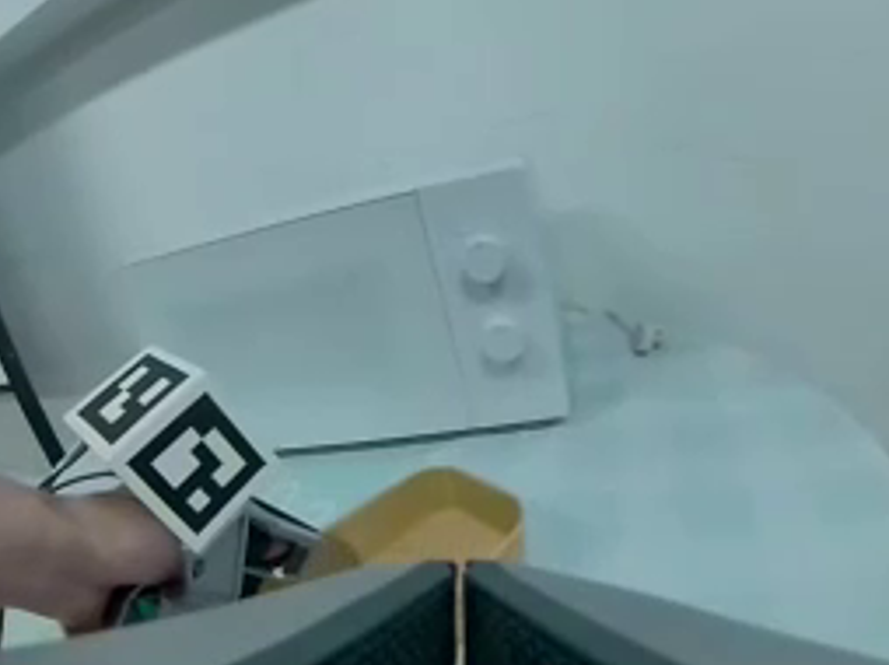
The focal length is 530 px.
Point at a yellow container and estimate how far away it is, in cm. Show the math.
Position in the image: (442, 516)
Opposite edges: (334, 526), (519, 512)
Apparent span = √((519 - 334)² + (526 - 512)²) = 186 px
Physical span ≈ 13.2 cm
Distance from the camera = focal length × physical span / apparent span = 530 × 13.2 / 186 = 37.6 cm
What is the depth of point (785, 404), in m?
0.452
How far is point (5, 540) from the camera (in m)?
0.180
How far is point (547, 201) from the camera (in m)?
0.775
